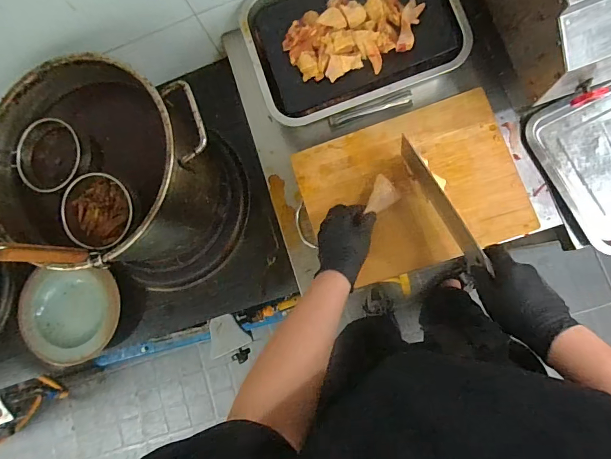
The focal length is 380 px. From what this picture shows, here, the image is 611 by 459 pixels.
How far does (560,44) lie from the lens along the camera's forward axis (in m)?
0.474

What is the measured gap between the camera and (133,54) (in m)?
0.719

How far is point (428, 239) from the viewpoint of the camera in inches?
24.44

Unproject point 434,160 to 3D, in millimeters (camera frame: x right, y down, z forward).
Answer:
(217, -115, 637)

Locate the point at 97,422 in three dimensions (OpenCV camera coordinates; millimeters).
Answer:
(-763, 709, 1402)

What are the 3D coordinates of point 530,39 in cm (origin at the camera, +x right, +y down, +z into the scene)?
(31.3, -26.4, 52.9)

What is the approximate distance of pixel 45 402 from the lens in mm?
1430

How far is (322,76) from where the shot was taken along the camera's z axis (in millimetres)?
648

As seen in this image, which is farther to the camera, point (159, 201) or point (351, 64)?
point (351, 64)

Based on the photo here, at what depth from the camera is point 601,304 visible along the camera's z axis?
4.071 feet

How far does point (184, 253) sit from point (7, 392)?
56.5cm

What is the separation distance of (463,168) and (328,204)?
231mm

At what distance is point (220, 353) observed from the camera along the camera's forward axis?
783mm

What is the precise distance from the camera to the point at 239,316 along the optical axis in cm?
80.4

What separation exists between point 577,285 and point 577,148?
85.6 centimetres

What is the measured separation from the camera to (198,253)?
0.764 meters

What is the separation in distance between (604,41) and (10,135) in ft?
2.799

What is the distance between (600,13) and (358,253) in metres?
0.423

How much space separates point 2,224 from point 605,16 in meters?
0.865

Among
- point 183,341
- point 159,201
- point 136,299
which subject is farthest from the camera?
point 183,341

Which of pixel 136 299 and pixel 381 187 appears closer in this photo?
pixel 381 187

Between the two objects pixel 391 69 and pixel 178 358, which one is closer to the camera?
pixel 391 69

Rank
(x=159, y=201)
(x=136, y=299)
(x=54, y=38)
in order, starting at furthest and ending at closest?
1. (x=54, y=38)
2. (x=136, y=299)
3. (x=159, y=201)
